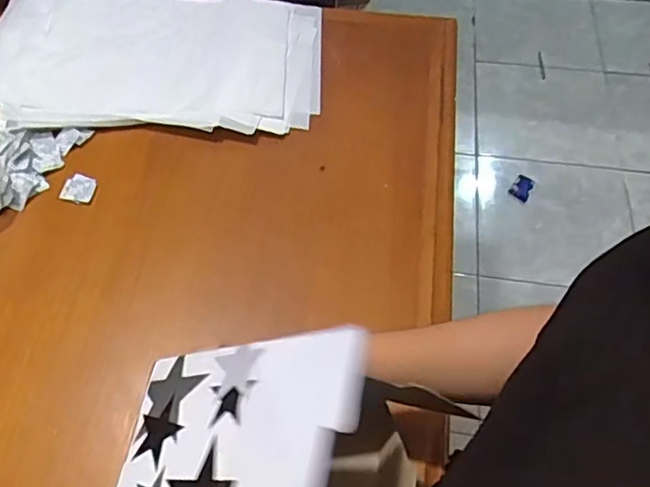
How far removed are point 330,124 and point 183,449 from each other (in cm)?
50.6

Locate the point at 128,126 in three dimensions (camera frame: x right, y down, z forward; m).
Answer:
(-0.249, -0.149, 0.748)

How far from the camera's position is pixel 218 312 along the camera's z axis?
2.072ft

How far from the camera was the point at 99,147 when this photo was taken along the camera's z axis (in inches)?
28.80

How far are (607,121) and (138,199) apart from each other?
1.377 m

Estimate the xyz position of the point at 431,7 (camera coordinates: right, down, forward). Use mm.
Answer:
(359, -796, 2046)

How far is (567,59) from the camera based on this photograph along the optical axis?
1.733 metres

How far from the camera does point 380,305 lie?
67.1cm

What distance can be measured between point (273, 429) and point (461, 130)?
153.4 centimetres

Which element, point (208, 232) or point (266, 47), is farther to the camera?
point (266, 47)

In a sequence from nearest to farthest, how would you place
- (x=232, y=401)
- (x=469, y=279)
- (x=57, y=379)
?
(x=232, y=401)
(x=57, y=379)
(x=469, y=279)

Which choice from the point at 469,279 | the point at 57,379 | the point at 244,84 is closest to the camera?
the point at 57,379

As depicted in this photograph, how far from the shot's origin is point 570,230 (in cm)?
151.3

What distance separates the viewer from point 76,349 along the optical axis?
1.975 feet

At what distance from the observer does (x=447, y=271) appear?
0.701 m

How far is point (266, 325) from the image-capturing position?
0.630 m

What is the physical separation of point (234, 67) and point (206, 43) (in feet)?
0.167

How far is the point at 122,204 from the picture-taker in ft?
2.281

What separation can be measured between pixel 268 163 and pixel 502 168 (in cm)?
101.4

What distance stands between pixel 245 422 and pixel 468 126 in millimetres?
1527

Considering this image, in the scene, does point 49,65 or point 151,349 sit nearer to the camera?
point 151,349

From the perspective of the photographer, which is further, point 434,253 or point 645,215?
point 645,215

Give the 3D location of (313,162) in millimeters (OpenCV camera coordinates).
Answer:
(-15, -100, 736)
